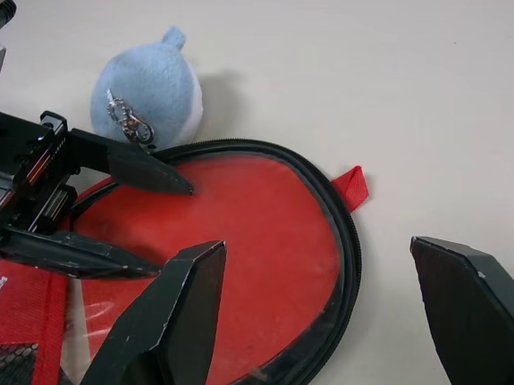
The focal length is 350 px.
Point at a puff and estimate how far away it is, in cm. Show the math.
Position in the image: (149, 87)
Opposite edges: (90, 112), (197, 79)
Size in pixels = sqrt((197 - 90)^2 + (112 - 79)^2) = 112 px
True size: about 6.9 cm
Distance = focal length * true size / size in pixels = 350 * 6.9 / 112 = 21.6 cm
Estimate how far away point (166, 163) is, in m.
0.22
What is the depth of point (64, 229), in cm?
19.2
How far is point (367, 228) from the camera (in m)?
0.20
